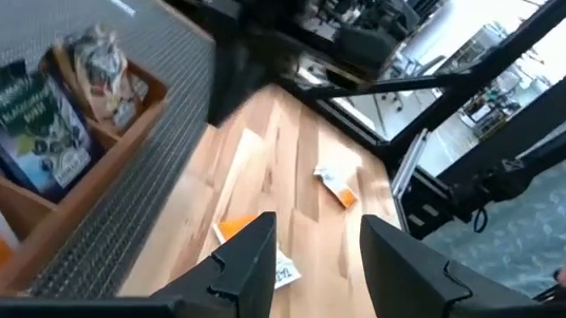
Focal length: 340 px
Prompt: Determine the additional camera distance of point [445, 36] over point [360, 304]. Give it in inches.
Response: 156.6

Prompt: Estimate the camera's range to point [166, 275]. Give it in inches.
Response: 10.3

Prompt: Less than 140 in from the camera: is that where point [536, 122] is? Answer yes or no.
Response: Yes

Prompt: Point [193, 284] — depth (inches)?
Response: 2.4

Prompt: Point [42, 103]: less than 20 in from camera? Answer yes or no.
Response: Yes

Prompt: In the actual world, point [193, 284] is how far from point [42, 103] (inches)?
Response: 8.7

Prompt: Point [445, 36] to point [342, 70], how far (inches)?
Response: 189.5

